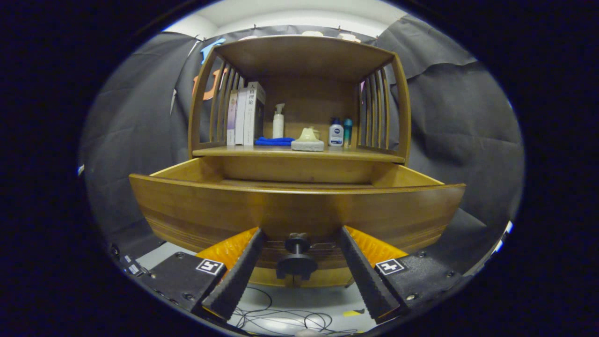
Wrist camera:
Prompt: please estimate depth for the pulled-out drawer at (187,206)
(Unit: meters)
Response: 0.127 metres

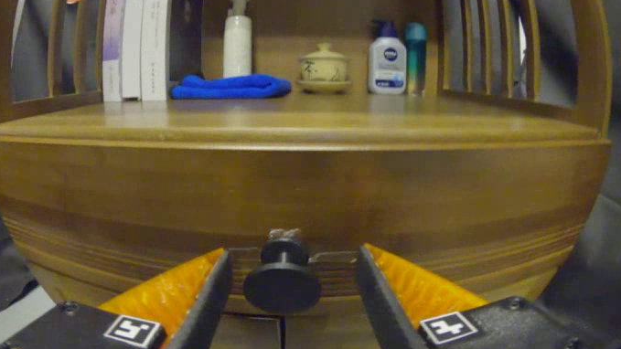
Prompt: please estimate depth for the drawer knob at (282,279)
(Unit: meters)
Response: 0.128 metres

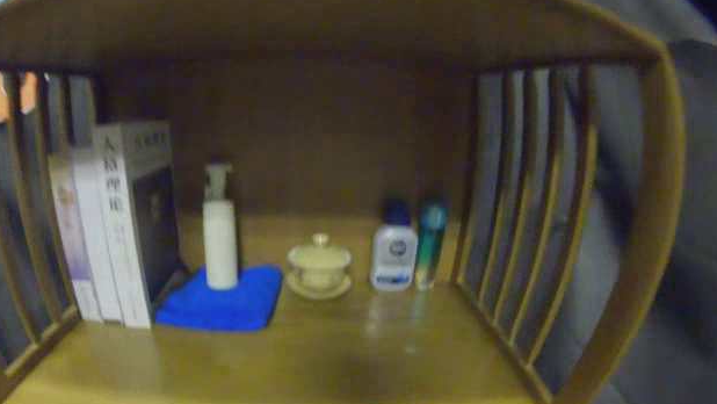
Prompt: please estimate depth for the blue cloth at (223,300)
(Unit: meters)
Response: 0.426 metres

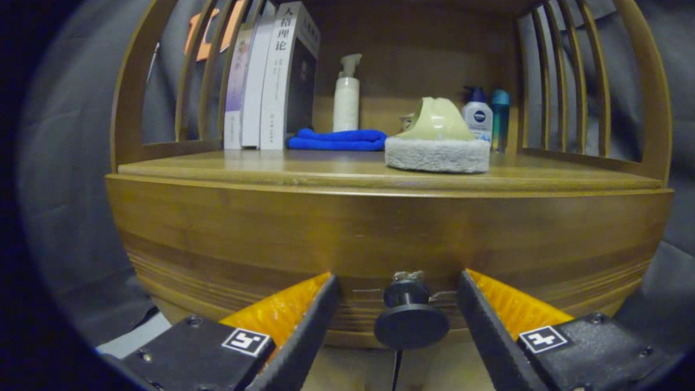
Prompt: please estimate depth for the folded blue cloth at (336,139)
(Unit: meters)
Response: 0.337 metres

